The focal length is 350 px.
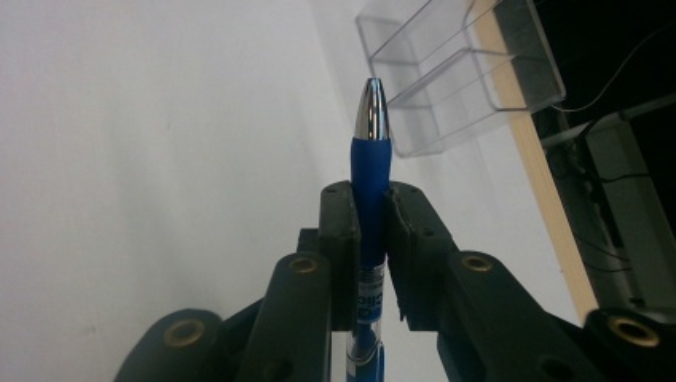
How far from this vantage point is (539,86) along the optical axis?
0.22 meters

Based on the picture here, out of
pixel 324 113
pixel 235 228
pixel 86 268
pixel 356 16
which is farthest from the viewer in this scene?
pixel 356 16

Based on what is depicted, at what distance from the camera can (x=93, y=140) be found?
16.7 cm

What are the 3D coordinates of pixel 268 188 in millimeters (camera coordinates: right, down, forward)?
(-41, -1, 207)

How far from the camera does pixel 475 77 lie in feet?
0.66

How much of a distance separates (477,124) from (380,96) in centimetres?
14.3

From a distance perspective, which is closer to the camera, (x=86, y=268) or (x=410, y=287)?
(x=410, y=287)

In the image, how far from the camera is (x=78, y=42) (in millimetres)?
174

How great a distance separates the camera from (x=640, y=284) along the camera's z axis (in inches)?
51.14

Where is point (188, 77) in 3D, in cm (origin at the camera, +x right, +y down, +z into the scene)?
(-8.6, -6.5, 19.9)

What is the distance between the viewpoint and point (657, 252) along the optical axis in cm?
124.7

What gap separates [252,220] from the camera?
198 mm

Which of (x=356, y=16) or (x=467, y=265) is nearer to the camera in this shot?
(x=467, y=265)

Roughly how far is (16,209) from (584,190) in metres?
2.13

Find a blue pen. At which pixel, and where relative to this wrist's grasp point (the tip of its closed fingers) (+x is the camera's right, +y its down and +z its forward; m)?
[372, 152], offset (0.001, -0.017, -0.018)

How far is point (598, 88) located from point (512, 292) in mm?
1860

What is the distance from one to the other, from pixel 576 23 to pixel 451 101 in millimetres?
1678

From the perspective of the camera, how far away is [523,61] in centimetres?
23.1
